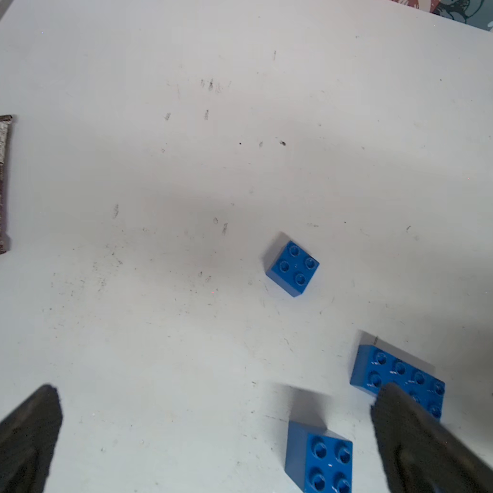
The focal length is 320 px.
Q1. If a strip of tape covers one side edge of the picture far enough to hide the blue cube brick at [378, 367] but not the small blue lego brick at [292, 269], which edge is it on: left or right?
A1. right

Q2. If a pan meant to centre the blue cube brick at [378, 367] went the right way but far too far, which edge of the view would the blue cube brick at [378, 367] drift toward, right or left?
A2. left

Q3. Treated as a south-up map, would the blue cube brick at [378, 367] lie to the north of the small blue lego brick at [292, 269]?
A3. yes

